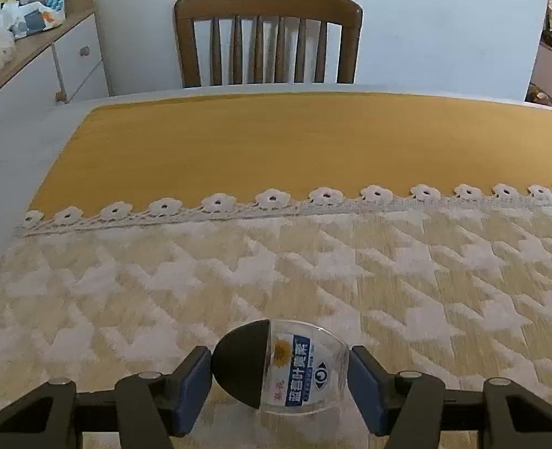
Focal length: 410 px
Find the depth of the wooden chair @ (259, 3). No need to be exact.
About 860 mm.

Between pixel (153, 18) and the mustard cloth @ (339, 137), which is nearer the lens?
The mustard cloth @ (339, 137).

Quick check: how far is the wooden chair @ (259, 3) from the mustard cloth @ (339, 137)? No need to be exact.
About 702 mm.

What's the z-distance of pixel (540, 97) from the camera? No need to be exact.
About 2199 mm.

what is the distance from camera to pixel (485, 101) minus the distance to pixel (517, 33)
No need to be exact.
About -592 mm.

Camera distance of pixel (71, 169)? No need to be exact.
About 300 mm.

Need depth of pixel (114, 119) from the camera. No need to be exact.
About 362 mm.

